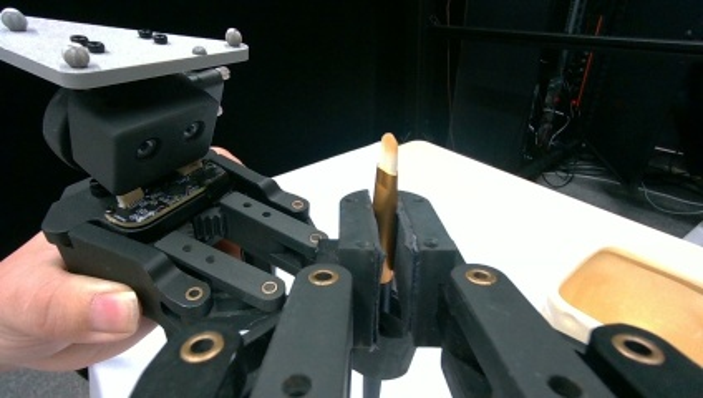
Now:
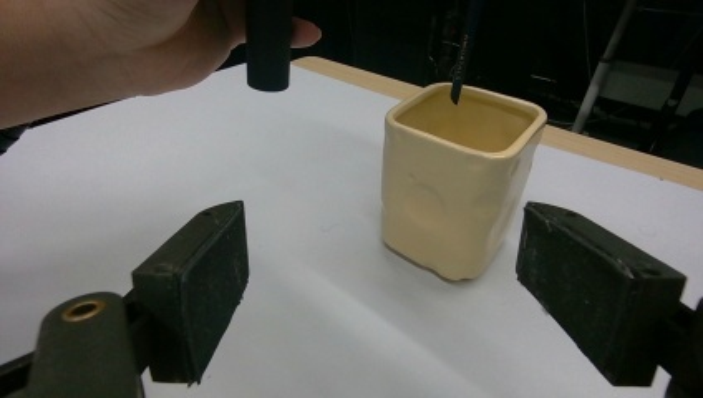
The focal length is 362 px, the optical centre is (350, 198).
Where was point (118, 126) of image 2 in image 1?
hidden
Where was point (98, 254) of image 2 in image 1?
hidden
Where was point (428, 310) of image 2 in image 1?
out of view
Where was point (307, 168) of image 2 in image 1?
hidden
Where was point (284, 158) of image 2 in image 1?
hidden
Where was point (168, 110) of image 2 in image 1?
hidden
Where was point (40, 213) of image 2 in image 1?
hidden
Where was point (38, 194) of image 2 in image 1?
hidden
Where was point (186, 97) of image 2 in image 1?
[307, 186]
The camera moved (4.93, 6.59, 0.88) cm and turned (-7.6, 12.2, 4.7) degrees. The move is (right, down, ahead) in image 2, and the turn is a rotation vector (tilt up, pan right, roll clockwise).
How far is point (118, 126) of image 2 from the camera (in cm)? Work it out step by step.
In image 1: hidden, so can't triangulate
Depth ≈ 45.4 cm
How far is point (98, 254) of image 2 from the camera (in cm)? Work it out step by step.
In image 1: hidden, so can't triangulate
Depth ≈ 28.5 cm
